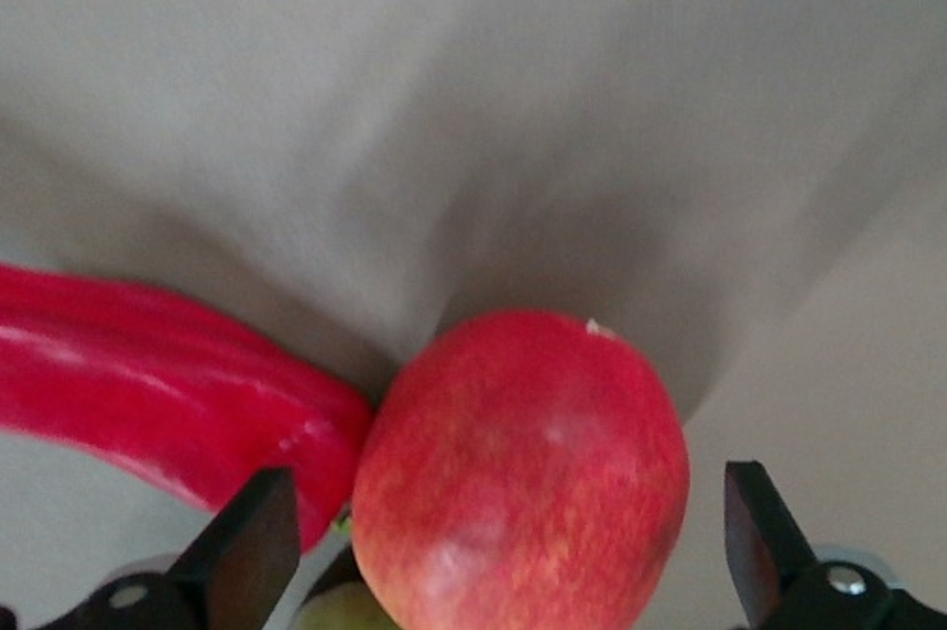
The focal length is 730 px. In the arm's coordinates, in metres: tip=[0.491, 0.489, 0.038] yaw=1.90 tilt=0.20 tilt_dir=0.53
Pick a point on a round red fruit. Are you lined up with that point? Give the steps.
Round red fruit: pixel (518, 482)
Where the gripper would land: (511, 477)
Error right in the picture ≈ 0.002 m
Error up in the picture ≈ 0.019 m
Picture right, in the arm's axes = (cos(yaw), sin(yaw)) = (cos(1.90), sin(1.90)) = (-0.323, 0.946)
Picture up, in the arm's axes = (-sin(yaw), cos(yaw)) = (-0.946, -0.323)
Move = error right × picture right + error up × picture up = 0.002 × (-0.323, 0.946) + 0.019 × (-0.946, -0.323) = (-0.019, -0.004) m
Goal = tip + move = (0.491, 0.489) + (-0.019, -0.004) = (0.472, 0.485) m
Distance to move = √((-0.019)² + (-0.004)²) = 0.019 m
Lined up (within 0.02 m)? 0.019 < 0.02, so yes
